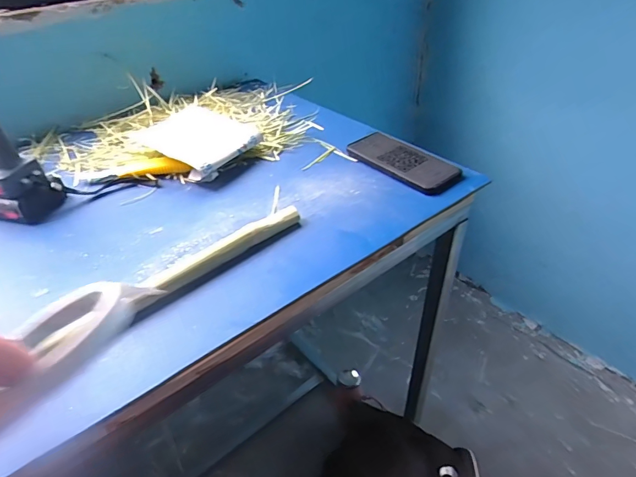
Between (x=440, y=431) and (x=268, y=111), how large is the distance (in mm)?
1036

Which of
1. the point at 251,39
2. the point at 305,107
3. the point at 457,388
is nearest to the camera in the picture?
the point at 305,107

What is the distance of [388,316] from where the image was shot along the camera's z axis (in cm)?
154.1

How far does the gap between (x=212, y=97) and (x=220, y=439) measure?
0.923 m

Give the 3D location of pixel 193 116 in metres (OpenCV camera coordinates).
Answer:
(-0.215, -0.212, 0.718)

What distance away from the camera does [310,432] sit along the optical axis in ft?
3.516

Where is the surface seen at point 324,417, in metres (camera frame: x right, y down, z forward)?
(0.017, 0.481, 1.116)

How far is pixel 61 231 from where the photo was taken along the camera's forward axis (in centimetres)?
53.0

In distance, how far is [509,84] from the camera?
942 millimetres

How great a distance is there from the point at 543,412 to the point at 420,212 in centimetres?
112.1

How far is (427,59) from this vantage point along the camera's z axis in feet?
4.178

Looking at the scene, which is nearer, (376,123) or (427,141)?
(376,123)

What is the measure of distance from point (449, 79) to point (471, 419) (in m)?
1.019

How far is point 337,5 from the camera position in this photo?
101.2 cm

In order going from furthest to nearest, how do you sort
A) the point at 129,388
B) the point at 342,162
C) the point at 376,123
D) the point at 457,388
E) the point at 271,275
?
1. the point at 457,388
2. the point at 376,123
3. the point at 342,162
4. the point at 271,275
5. the point at 129,388

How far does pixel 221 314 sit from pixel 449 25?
40.53 inches

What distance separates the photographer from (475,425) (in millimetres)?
1247

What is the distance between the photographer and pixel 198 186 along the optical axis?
1.959 ft

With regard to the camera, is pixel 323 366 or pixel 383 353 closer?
pixel 323 366

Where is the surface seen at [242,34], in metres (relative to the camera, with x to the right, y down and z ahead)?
(-0.162, -0.442, 0.898)

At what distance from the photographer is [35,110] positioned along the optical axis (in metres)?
0.709

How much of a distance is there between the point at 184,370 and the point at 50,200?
0.339 m

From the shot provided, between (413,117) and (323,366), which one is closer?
(323,366)
